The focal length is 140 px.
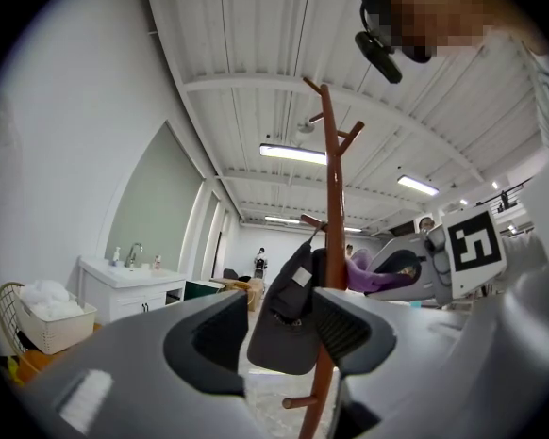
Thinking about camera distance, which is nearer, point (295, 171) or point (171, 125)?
point (171, 125)

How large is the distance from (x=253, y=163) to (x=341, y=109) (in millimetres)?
1740

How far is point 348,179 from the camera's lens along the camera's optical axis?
2.63m

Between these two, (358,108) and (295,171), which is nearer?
(358,108)

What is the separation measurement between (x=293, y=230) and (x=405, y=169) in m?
3.27

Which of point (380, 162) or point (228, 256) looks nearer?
point (380, 162)

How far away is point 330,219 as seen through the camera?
24.9 cm

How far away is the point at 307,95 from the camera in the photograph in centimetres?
129.6

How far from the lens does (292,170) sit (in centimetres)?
236.5

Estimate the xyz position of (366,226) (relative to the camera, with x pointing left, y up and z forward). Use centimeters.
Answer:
(-287.0, -21.7, 395.0)

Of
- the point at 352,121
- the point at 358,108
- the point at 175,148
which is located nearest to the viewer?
the point at 358,108

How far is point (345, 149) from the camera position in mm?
273

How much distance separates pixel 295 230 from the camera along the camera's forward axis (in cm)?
438.1

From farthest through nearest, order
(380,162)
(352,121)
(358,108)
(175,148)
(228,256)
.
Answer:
(228,256) > (380,162) > (175,148) > (352,121) > (358,108)

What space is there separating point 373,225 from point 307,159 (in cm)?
371.8

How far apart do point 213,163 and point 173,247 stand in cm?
157.3

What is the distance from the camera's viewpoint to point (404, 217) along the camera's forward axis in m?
3.42

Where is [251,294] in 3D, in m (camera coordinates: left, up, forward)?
(0.482, -1.532, 2.687)

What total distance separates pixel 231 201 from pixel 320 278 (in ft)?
13.14

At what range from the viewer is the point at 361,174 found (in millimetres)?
2411

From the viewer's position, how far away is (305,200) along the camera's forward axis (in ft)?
11.99

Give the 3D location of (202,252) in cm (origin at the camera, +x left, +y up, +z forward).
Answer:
(160.0, -73.6, 292.6)

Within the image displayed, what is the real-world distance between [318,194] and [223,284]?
2.86m
